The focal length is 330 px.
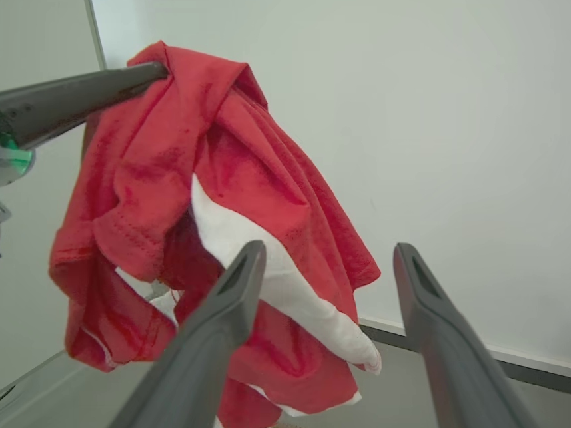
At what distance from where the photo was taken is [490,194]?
0.534 meters

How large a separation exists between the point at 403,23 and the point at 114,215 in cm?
56.8

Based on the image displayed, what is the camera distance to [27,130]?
0.164 metres

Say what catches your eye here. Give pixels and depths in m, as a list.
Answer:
- jersey (202, 186): 0.165 m

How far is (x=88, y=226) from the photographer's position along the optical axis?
0.551 feet

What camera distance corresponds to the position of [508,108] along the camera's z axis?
481 millimetres

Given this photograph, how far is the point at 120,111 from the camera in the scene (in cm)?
18.8

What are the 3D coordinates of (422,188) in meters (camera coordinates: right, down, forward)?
(0.264, -0.050, 0.606)

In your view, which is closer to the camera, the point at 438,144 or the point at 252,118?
the point at 252,118

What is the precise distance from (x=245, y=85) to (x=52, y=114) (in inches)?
3.75

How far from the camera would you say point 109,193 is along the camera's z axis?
17.6 centimetres

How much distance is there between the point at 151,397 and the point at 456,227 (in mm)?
635

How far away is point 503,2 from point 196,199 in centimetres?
55.5

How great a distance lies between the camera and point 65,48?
82.1cm

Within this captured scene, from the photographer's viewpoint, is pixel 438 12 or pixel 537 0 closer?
pixel 537 0

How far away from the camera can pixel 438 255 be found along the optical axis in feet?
2.065

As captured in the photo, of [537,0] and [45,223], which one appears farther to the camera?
[45,223]

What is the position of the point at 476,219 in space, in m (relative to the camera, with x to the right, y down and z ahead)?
(0.355, 0.010, 0.563)
